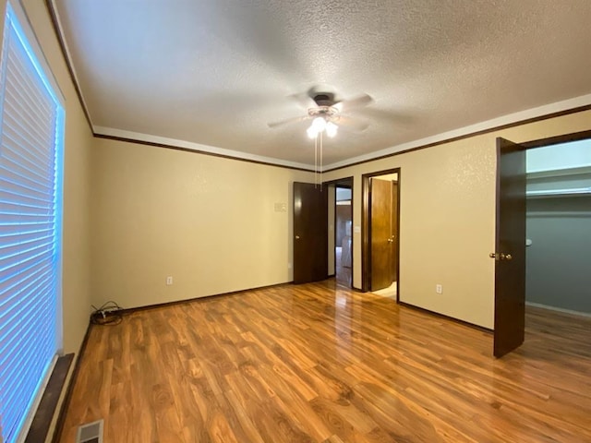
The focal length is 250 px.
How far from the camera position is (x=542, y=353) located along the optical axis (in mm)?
2391

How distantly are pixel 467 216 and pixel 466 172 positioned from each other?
543mm

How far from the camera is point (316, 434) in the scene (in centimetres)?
148

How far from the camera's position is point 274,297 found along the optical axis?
4.09 m

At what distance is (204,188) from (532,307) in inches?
205

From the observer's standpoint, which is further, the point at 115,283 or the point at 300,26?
the point at 115,283

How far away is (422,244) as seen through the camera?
11.7 ft

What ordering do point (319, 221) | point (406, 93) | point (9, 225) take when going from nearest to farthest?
point (9, 225), point (406, 93), point (319, 221)

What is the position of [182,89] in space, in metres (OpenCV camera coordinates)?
(-0.99, -1.16, 2.21)

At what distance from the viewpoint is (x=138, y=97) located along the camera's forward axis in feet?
7.84

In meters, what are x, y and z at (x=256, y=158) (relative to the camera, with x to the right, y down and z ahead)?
(-0.70, -1.12, 4.45)

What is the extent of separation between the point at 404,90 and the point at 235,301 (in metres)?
3.48

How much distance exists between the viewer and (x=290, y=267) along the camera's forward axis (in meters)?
4.96

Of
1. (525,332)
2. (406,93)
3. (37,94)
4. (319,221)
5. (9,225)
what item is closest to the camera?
(9,225)

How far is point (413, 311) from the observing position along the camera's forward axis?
3537 mm

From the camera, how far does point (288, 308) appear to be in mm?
3580

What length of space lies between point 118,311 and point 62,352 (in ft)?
5.88

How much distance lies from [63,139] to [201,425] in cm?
208

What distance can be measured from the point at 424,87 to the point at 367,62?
0.68 metres

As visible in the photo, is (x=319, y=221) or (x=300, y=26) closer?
(x=300, y=26)

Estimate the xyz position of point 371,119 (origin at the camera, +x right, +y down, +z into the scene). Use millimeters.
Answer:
(869, -1164, 2869)

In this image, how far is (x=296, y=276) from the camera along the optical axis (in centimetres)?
493

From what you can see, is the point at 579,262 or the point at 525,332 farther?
the point at 579,262
